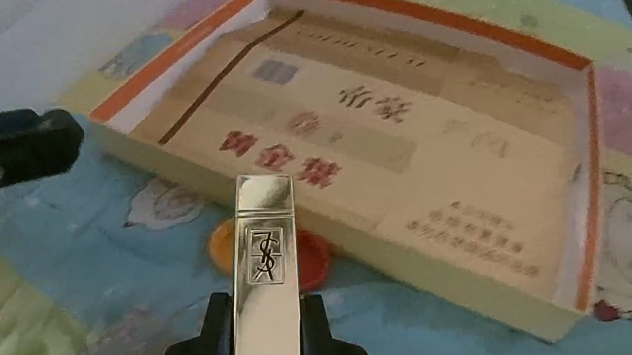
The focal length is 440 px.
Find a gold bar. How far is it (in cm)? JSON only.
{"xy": [267, 304], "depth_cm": 11.5}
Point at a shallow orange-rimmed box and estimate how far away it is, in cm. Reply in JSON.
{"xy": [548, 316], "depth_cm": 16.1}
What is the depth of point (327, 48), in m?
0.332
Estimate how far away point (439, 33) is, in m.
0.330
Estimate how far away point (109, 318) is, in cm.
20.6
